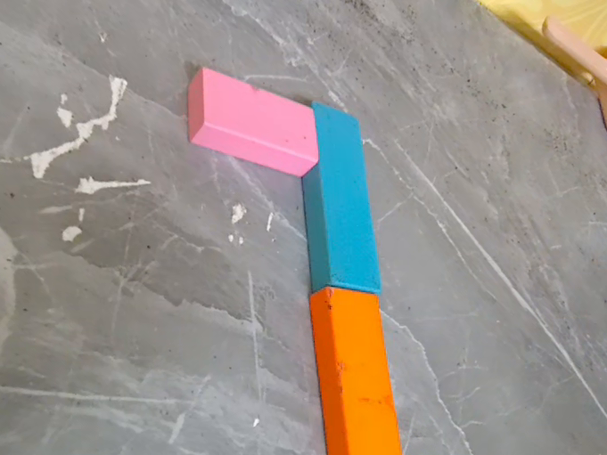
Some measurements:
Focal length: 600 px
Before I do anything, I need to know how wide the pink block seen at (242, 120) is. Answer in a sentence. The real width of the pink block seen at (242, 120) is roughly 3.1 centimeters.
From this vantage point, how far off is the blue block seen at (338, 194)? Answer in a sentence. The z-distance from the camera to the blue block seen at (338, 194) is 27.6 centimeters.
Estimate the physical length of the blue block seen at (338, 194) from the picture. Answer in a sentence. The estimate for the length of the blue block seen at (338, 194) is 8.8 centimeters.
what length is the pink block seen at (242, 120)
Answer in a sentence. Measured along its longest side, the pink block seen at (242, 120) is about 6.2 centimeters.
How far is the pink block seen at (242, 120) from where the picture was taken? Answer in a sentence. The pink block seen at (242, 120) is at a depth of 25.9 centimeters.
